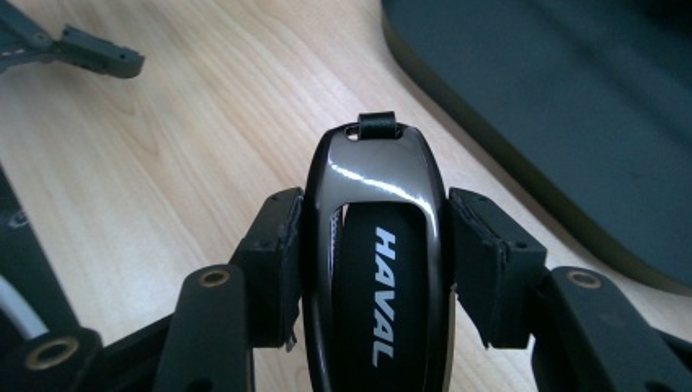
the glossy black key fob at (376, 245) camera distance ... 9 cm.
distance camera to point (115, 206) ... 24 cm.
more remote of point (536, 167) and point (389, 154) ... Point (536, 167).
point (208, 165) depth ... 24 cm.
point (656, 170) range from camera ... 20 cm.
viewer distance to point (258, 196) ... 23 cm.
viewer distance to point (567, 90) ... 22 cm.
